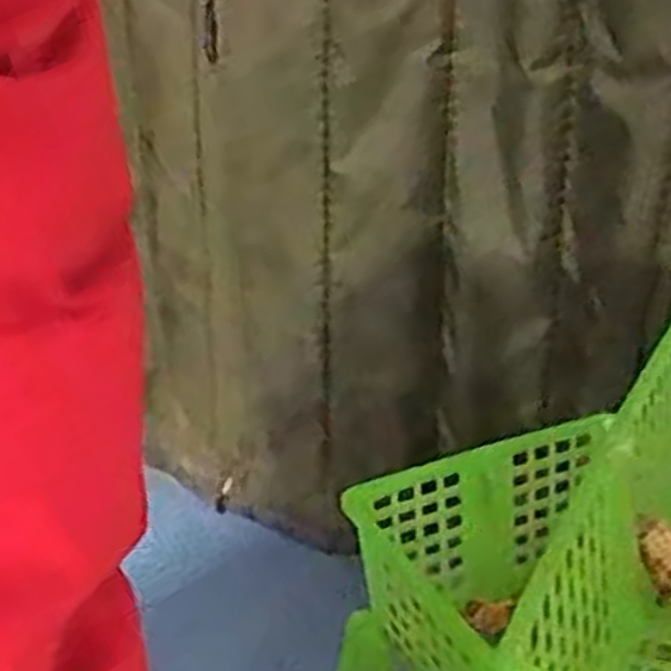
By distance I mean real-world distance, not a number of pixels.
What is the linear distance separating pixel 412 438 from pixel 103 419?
1007 millimetres

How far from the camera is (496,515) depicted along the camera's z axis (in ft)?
2.320

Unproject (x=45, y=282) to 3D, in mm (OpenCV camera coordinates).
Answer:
(-87, -16, 320)

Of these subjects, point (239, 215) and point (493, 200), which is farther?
point (239, 215)

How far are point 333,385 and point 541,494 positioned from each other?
0.625 metres

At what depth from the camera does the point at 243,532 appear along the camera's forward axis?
4.896ft

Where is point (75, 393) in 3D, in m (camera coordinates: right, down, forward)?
(-0.079, 0.018, 0.318)

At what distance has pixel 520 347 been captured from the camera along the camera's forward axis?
1.218 meters

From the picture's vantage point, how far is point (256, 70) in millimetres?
1227

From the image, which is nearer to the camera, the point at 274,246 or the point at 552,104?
the point at 552,104

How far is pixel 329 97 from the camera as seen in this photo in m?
1.201

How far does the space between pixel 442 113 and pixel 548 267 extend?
0.204 meters

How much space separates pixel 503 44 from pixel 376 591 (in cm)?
64.9

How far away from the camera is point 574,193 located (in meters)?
1.123

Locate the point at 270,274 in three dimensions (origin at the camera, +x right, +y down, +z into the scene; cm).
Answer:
(-8.1, -7.5, 131.6)

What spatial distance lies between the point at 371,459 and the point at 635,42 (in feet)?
1.921

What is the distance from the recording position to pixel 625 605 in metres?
0.531

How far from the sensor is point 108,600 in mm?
370

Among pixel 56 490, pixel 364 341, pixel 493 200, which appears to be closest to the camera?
pixel 56 490

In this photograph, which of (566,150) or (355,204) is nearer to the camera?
(566,150)

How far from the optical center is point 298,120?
1232mm

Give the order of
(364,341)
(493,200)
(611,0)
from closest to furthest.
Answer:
(611,0)
(493,200)
(364,341)

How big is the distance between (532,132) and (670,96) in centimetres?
15.4
